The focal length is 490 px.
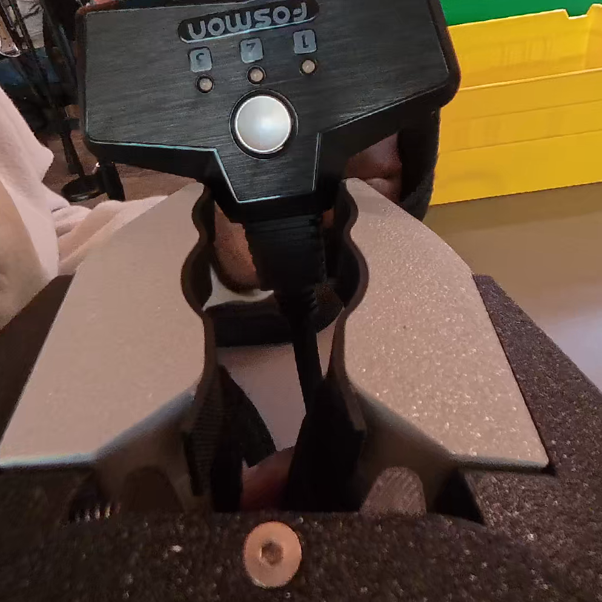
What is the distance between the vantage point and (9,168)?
0.27m

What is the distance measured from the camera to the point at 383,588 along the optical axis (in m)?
0.05

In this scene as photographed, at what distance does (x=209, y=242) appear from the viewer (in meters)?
0.12

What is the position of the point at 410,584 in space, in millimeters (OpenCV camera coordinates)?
(11, 27, 54)

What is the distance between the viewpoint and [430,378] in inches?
3.07

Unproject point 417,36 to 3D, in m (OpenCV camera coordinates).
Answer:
(0.027, -0.063, 0.107)

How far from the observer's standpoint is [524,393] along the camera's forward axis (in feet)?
0.25

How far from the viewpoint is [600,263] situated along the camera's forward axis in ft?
1.08

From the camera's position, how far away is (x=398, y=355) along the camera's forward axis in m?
0.08

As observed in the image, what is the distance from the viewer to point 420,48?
0.11 meters

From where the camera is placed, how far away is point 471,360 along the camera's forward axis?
0.266 ft

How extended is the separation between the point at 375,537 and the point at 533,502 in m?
0.02

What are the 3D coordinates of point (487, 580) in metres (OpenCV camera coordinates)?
(0.018, 0.027, 0.055)
